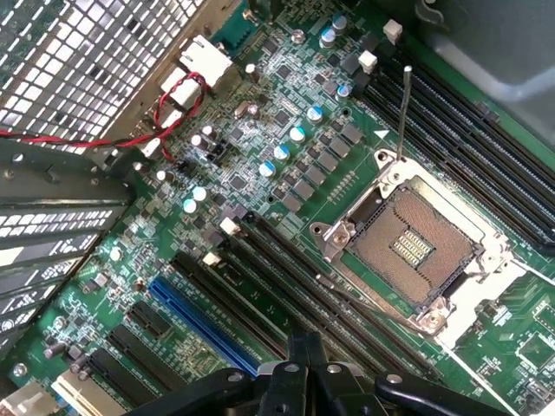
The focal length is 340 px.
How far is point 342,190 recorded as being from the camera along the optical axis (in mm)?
199

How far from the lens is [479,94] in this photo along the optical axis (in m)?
0.191

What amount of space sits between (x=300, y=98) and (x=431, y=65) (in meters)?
0.076

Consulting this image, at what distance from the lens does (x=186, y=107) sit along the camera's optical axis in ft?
0.600

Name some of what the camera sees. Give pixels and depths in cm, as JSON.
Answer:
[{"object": "bare socket", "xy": [419, 246], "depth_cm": 19.6}]

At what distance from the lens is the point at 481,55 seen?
0.574ft

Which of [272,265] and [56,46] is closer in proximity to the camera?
[56,46]

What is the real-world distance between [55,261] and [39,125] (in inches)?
3.32

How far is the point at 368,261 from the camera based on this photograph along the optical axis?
198 millimetres

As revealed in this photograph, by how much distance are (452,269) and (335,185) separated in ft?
0.269

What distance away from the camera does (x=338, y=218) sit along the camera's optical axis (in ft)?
0.654

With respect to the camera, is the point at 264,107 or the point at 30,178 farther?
the point at 264,107

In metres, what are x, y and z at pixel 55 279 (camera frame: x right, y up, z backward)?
(-0.132, -0.040, -0.201)

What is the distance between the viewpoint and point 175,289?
0.209m

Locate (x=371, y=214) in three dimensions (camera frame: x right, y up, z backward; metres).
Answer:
(0.055, -0.001, -0.198)

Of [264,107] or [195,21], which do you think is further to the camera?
[264,107]

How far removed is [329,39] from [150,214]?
14.7cm

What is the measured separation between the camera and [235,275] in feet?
0.638
